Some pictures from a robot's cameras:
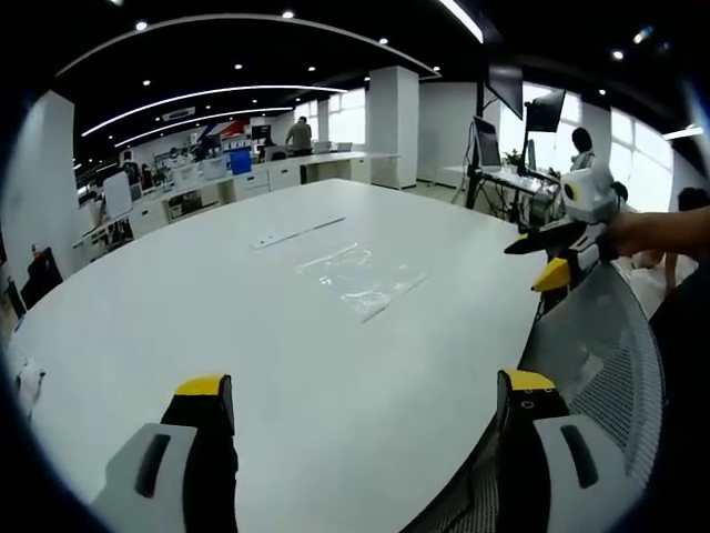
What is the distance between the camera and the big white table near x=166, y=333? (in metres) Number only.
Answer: 0.290
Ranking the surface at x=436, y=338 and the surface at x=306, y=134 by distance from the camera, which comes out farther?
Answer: surface at x=306, y=134
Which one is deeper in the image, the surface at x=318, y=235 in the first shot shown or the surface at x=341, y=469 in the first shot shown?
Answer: surface at x=318, y=235 in the first shot shown
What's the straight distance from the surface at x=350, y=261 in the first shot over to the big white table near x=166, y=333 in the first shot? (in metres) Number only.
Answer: 0.396
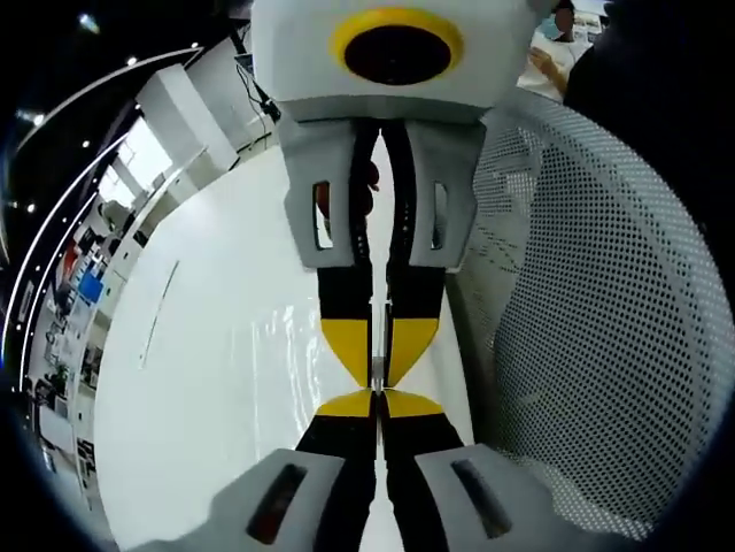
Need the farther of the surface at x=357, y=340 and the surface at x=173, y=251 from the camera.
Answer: surface at x=173, y=251
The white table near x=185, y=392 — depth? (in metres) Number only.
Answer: 0.246
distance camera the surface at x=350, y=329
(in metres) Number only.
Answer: 0.109
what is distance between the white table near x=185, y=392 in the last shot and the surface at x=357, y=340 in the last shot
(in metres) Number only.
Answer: 0.332
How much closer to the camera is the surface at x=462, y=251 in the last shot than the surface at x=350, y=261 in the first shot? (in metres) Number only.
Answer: 0.399
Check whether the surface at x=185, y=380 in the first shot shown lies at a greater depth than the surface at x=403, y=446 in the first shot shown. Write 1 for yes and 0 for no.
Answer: 1
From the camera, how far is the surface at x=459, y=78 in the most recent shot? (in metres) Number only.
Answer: 0.044
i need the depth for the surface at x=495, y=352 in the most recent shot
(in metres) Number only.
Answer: 0.179
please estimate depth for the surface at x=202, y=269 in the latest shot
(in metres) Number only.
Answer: 0.397
